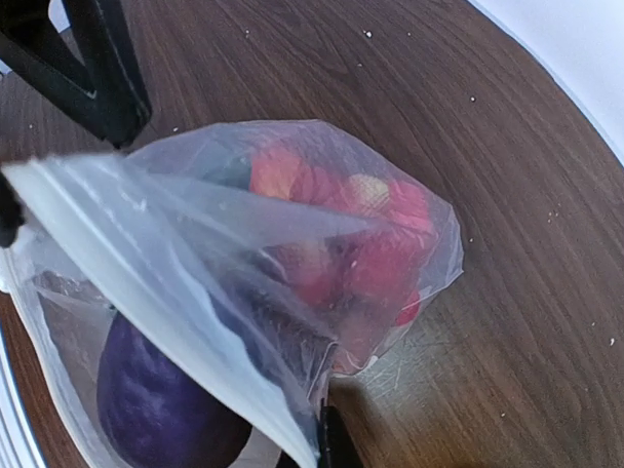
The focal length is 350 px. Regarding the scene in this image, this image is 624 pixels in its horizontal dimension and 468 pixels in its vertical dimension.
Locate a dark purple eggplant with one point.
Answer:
(162, 402)

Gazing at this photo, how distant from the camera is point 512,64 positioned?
0.331 metres

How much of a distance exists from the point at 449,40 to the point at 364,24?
10.1 centimetres

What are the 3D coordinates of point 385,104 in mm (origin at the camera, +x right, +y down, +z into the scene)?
(71, -126, 316)

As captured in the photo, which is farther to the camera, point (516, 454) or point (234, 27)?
point (234, 27)

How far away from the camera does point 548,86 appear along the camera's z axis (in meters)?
0.320

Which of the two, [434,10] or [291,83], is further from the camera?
[434,10]

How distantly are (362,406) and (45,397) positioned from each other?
0.983ft

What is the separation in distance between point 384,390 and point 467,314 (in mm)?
88

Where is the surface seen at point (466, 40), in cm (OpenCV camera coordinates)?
(18.4, -23.2, 34.4)

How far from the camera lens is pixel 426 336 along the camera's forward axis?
0.250m

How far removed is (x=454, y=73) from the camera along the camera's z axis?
0.327 m

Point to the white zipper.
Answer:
(105, 233)

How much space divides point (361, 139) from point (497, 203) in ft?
0.446

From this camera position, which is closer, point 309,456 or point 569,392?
point 309,456

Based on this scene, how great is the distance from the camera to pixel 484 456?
0.215 metres

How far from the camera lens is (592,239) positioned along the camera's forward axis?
0.263 metres

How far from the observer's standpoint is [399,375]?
24.2 centimetres

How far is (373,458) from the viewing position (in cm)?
22.3
